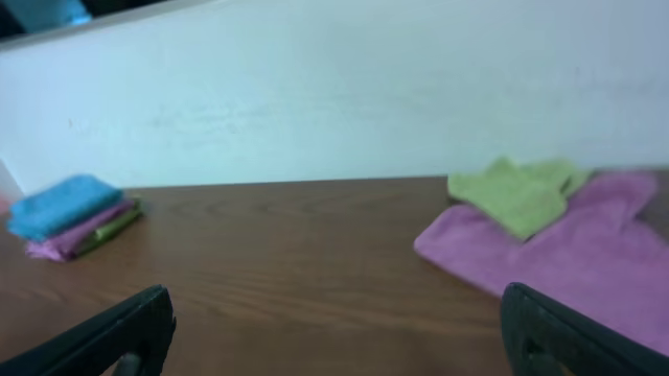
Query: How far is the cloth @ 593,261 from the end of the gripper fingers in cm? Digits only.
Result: 39.5
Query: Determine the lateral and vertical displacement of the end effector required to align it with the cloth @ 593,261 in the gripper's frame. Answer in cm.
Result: right 28.3 / down 15.5
